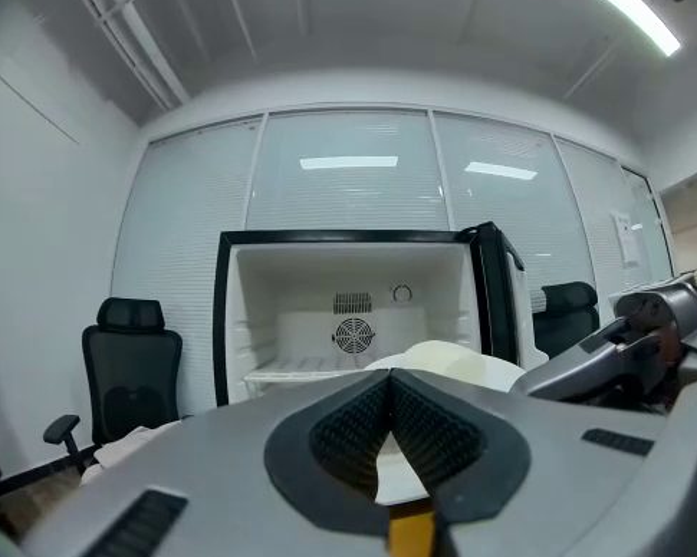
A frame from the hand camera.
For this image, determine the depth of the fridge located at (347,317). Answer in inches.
Somewhere near 19.1 inches.

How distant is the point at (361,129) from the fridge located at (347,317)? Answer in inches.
Around 46.1 inches.

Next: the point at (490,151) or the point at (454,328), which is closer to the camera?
Closer: the point at (454,328)

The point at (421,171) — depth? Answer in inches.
It's 41.4 inches away.

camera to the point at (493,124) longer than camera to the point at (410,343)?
Yes

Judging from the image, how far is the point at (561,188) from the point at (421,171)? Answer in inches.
It comes to 41.9 inches.

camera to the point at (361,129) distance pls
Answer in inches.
Around 44.6 inches.

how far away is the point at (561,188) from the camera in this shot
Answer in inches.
About 38.7 inches from the camera.

